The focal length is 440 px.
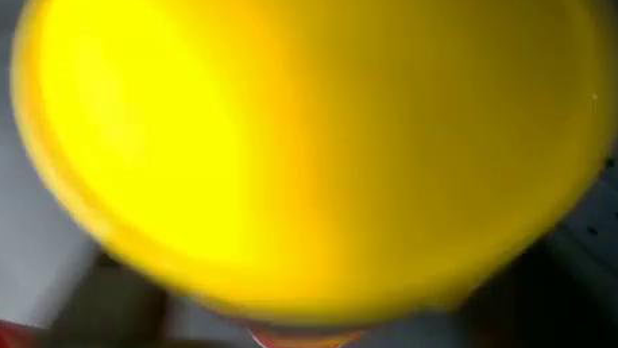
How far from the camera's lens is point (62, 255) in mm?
251

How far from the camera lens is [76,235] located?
25.7cm

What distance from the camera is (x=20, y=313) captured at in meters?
0.235

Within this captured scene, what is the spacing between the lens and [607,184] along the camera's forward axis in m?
0.232

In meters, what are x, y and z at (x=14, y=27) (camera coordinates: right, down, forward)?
(-0.234, -0.116, 0.329)

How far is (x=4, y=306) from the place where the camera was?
237mm

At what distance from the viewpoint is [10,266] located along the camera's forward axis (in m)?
0.246

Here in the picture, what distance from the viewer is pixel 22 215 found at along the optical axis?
0.260 metres

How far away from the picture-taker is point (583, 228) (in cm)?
26.2

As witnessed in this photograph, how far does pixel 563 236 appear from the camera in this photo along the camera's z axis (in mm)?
272
